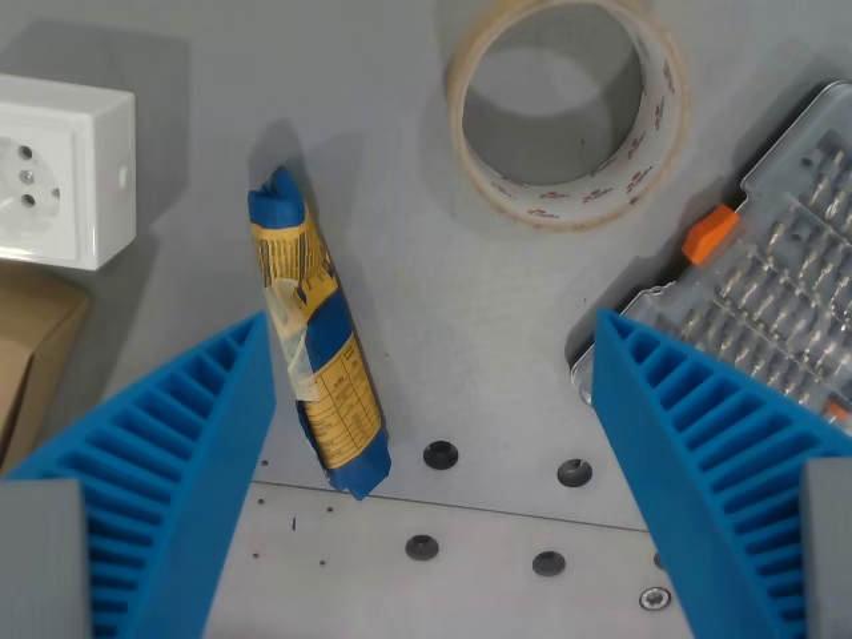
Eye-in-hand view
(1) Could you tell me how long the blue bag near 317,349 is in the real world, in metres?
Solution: I'd put the blue bag near 317,349 at 0.152 metres.
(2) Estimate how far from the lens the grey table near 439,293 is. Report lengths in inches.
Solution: Roughly 14.7 inches from the viewpoint.
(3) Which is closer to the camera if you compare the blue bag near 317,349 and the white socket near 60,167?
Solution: That would be the white socket.
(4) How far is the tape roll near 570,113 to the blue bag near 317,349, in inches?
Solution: 5.8 inches
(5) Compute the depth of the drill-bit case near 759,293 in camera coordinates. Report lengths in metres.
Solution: I'd say 0.356 metres.
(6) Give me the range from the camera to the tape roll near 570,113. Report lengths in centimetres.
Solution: Looks like 33.9 centimetres.
